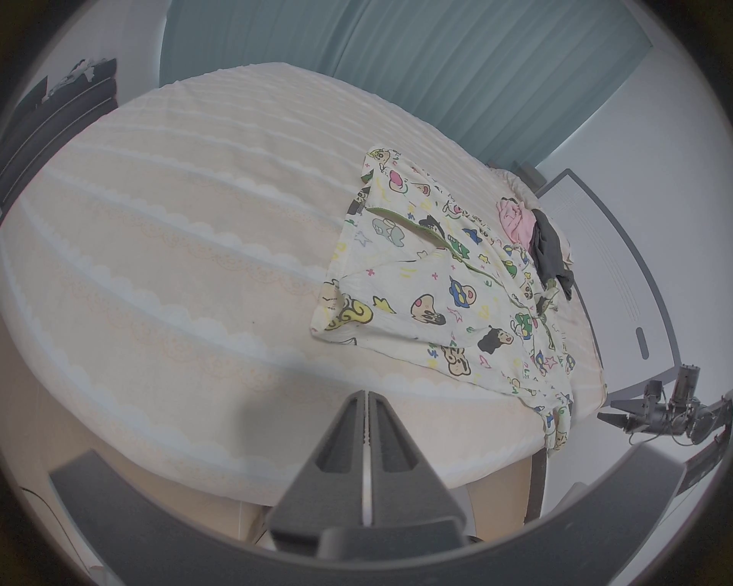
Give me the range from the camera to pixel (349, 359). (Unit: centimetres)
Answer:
14.5 cm
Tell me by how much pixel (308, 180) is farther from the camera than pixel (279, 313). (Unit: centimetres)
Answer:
8.5 cm
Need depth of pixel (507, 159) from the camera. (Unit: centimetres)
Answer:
126.9 cm
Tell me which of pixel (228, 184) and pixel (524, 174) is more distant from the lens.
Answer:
pixel (524, 174)
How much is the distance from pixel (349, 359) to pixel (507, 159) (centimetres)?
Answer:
205.0 cm
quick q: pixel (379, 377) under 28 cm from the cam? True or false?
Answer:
true
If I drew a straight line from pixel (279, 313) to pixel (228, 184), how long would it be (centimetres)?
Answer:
16.3 cm
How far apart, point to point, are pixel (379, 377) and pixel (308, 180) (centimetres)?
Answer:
23.9 cm
